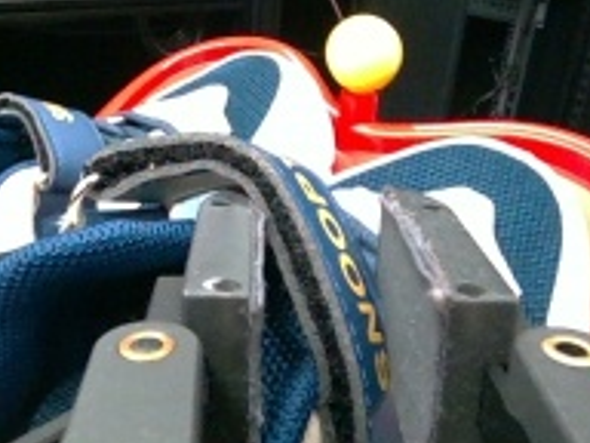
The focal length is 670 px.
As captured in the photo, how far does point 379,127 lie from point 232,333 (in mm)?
227

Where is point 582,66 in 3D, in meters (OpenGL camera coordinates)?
(0.659, 0.359, -1.562)

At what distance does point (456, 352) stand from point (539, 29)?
5.622ft

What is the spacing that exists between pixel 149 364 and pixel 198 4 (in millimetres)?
1321

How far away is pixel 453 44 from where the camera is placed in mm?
1354

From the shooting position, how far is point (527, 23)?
1596 mm

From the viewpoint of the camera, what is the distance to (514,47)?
1.62 m

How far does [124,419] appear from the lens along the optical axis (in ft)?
0.20

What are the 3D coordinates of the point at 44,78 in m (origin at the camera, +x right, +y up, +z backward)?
(-0.462, 0.263, -1.192)

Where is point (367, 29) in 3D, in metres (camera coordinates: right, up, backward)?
(0.029, 0.079, -0.274)

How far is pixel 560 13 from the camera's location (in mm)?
1577

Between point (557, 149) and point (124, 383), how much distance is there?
228 millimetres

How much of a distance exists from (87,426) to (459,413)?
44 millimetres

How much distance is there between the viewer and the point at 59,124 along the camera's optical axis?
0.20m

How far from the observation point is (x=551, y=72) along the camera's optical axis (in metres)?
1.62

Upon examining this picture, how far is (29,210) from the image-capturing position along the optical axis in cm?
19.0

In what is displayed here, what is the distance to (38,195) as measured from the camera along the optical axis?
19.1 centimetres
